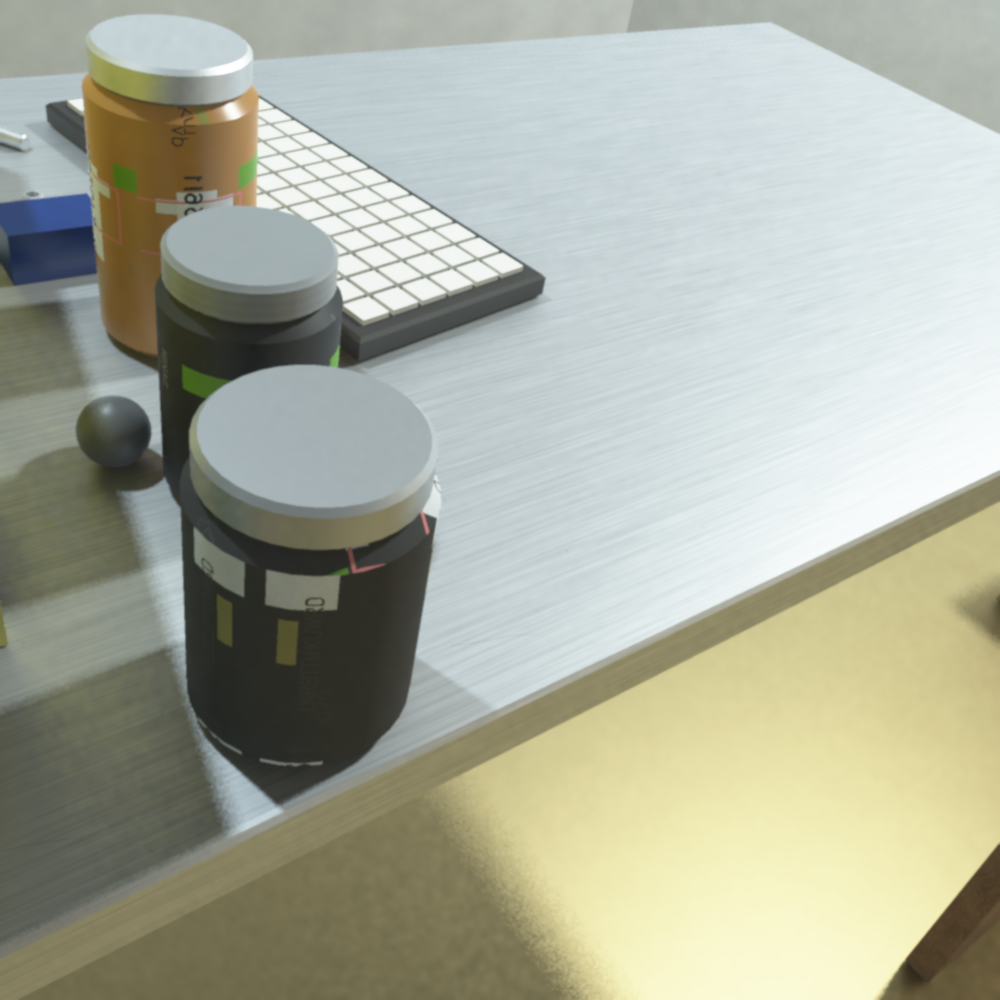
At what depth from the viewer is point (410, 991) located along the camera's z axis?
107.5cm

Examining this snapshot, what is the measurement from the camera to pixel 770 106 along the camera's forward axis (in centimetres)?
91.2

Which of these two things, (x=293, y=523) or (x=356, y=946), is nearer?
(x=293, y=523)

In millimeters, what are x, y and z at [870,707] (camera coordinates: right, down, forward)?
(494, 277, 1464)

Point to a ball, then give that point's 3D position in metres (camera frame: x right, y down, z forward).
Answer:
(113, 431), at (-0.150, -0.027, 0.426)

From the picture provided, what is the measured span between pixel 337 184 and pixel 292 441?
0.374m

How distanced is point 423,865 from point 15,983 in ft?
3.003

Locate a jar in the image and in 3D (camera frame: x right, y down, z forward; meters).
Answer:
[305,560], at (-0.052, 0.016, 0.291)

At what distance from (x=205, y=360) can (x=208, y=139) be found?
11.5 centimetres

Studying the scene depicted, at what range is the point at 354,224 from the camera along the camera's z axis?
0.600 m

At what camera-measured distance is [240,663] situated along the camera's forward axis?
31.7 cm

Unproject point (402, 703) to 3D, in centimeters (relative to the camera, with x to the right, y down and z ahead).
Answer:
(-3.2, 6.7, 36.2)

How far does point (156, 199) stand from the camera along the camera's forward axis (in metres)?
0.450

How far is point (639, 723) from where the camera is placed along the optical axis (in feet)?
4.523

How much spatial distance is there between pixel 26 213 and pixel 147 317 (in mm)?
106

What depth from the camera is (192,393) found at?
1.284 feet

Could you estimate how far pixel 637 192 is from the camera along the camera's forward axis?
735mm

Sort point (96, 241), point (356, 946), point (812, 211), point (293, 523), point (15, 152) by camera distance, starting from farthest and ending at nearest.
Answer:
point (356, 946)
point (812, 211)
point (15, 152)
point (96, 241)
point (293, 523)

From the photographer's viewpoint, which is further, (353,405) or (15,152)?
(15,152)
